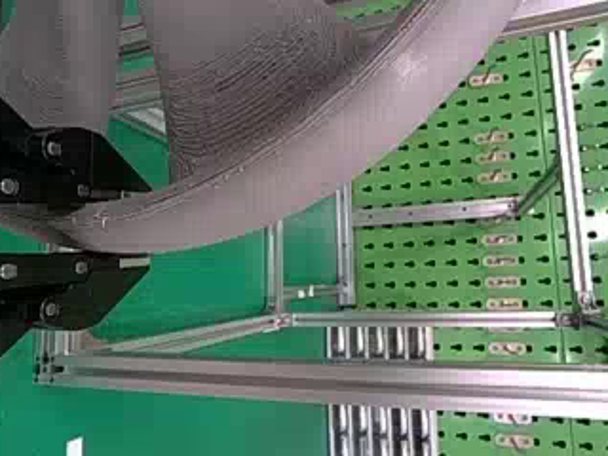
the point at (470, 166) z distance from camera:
39.1in
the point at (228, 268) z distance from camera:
21.2in
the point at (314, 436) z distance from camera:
31.8in
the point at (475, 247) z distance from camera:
38.2in
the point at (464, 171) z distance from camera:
39.2in
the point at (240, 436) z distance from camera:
21.1in
